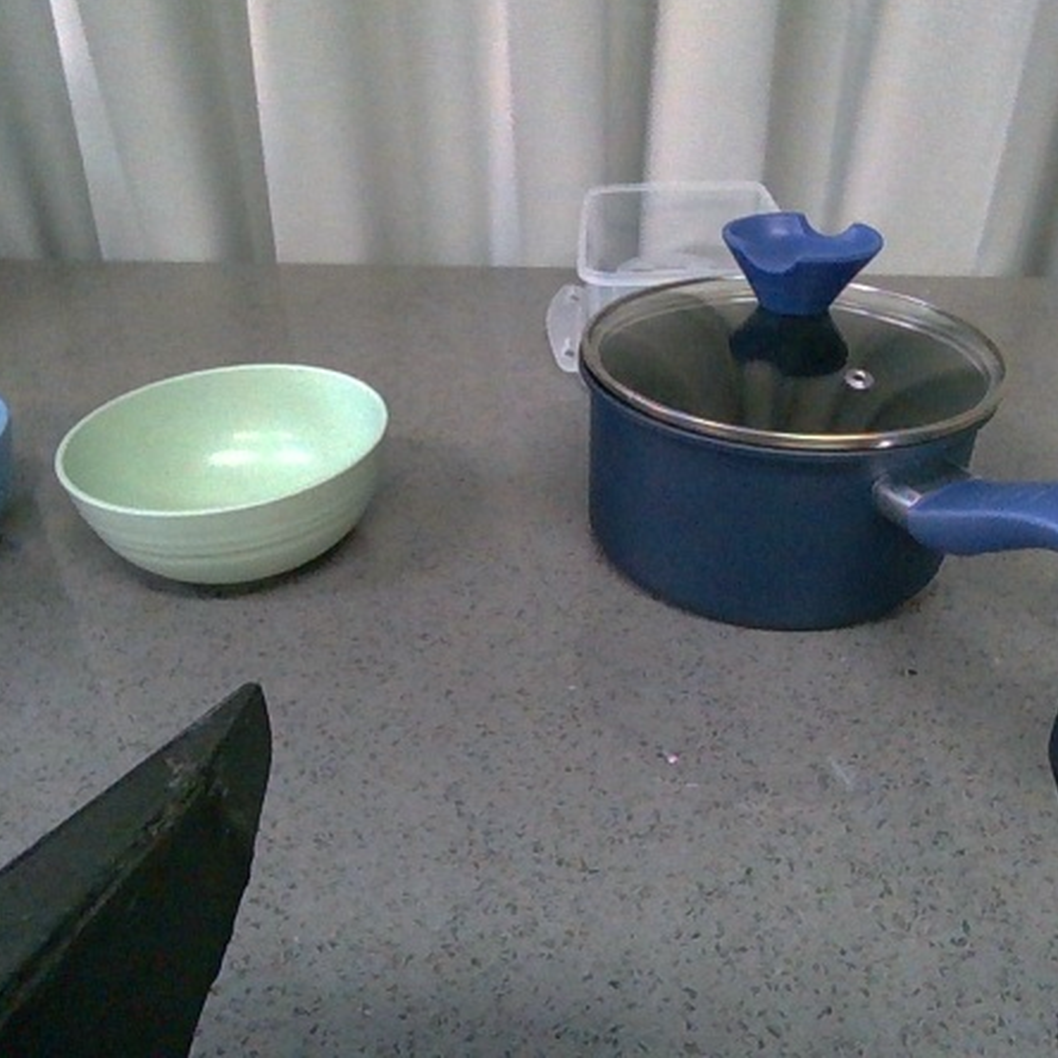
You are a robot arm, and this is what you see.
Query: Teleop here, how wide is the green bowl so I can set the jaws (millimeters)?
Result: 123 mm.
